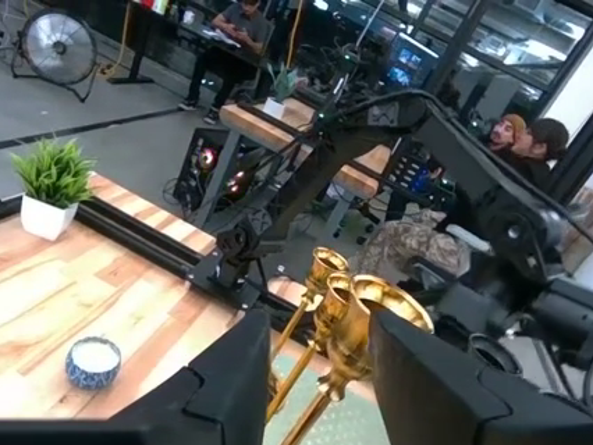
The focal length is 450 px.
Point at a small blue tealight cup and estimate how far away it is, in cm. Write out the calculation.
Pixel: (93, 353)
Opposite edges: (66, 363), (120, 363)
Span in pixels = 120 - 66 = 54 px
Real span ~ 6.3 cm
Distance from the camera = focal length * real span / span in pixels = 450 * 6.3 / 54 = 52.5 cm
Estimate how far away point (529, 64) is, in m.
4.110
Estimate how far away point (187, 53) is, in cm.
508.8
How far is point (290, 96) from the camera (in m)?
2.518
